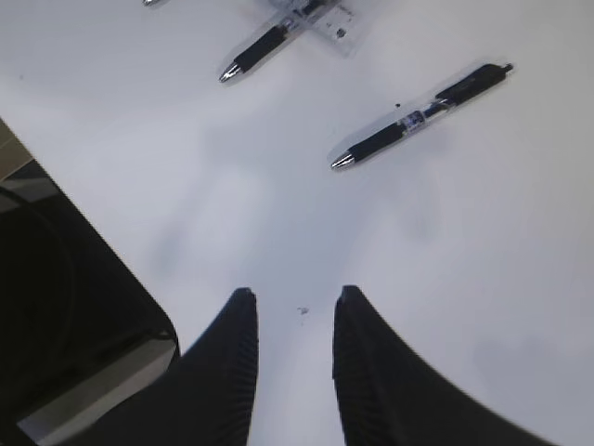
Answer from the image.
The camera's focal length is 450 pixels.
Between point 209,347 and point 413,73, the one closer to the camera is point 209,347.
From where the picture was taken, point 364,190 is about 32 cm away.
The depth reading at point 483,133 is 32 cm.
